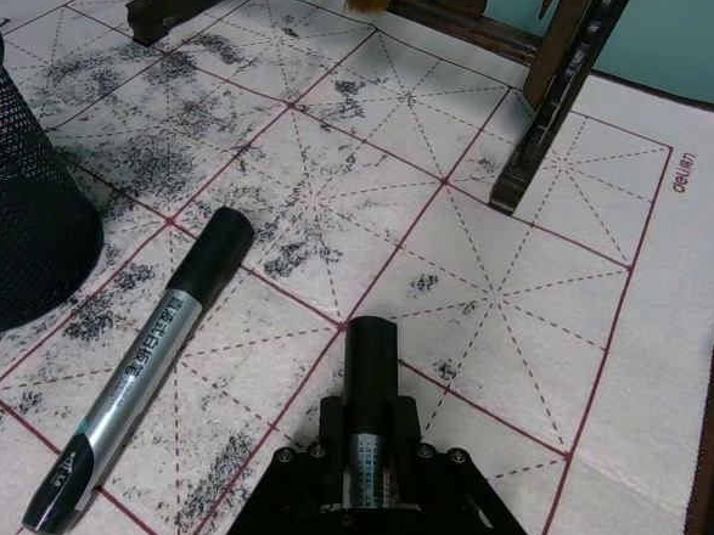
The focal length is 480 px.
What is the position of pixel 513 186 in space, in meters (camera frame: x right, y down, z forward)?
(0.076, -0.039, 0.232)

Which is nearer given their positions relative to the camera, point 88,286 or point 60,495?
point 60,495

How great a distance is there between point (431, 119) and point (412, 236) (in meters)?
0.087

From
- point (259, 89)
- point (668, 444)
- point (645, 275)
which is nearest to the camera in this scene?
point (668, 444)

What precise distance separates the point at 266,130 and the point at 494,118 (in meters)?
0.133

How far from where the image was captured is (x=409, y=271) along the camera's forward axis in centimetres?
22.0

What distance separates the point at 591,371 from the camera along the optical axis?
0.198 metres

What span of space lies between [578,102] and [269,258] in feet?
0.704

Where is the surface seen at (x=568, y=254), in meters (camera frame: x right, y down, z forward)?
(0.101, -0.006, 0.230)

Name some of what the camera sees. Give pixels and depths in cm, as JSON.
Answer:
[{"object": "marker", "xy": [371, 376], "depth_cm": 16.1}]

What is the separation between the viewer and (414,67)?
0.304m

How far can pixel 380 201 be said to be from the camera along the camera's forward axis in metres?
0.242

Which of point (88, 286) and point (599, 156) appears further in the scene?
point (599, 156)

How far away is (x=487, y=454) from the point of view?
0.179m

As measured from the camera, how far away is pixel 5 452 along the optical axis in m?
0.168

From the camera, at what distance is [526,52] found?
228mm

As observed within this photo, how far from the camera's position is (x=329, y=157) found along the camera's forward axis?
0.256 m

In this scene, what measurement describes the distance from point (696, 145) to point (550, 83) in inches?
4.84
